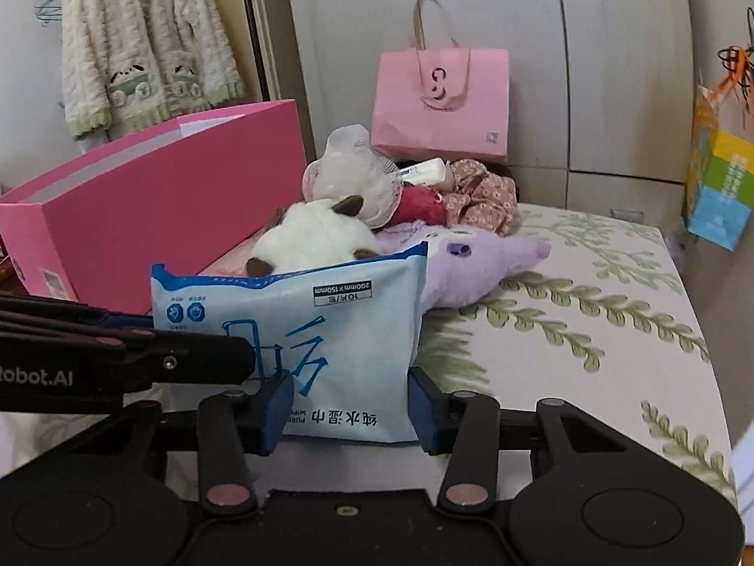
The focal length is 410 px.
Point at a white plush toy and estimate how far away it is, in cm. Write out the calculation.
Location: (306, 238)
Opposite edges: (255, 243), (366, 225)
Size in the image = sqrt((366 - 255)^2 + (243 - 225)^2) = 112 px
Actual size ≈ 6.0 cm
Distance from the camera = focal length * actual size / size in the image = 410 * 6.0 / 112 = 22.0 cm
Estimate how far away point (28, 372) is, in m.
0.068
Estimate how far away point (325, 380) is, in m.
0.143
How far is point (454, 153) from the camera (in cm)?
83.5
